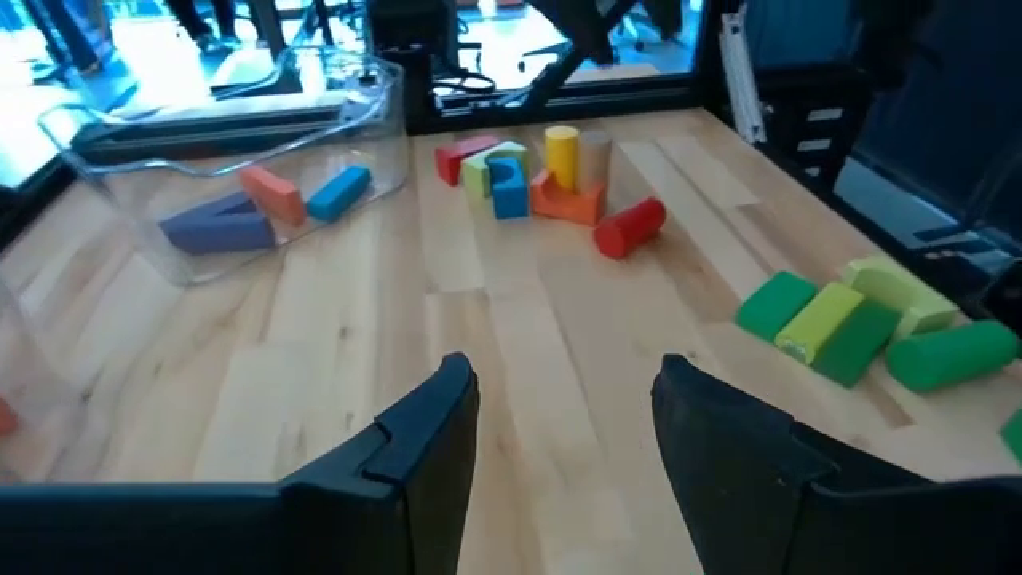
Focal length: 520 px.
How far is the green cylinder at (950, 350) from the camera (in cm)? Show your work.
True span ≈ 3.0 cm
Endpoints: (946, 331), (959, 382)
Span in pixels = sqrt((959 - 946)^2 + (382 - 331)^2) = 53 px
Distance = focal length * true span / span in pixels = 520 * 3.0 / 53 = 29.4 cm
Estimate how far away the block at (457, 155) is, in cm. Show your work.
True span ≈ 5.8 cm
Endpoints: (438, 174), (478, 135)
Span in pixels = sqrt((478 - 438)^2 + (174 - 135)^2) = 56 px
Distance = focal length * true span / span in pixels = 520 * 5.8 / 56 = 53.9 cm
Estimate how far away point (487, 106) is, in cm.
60.9
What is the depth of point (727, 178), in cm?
50.7
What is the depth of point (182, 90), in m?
3.154
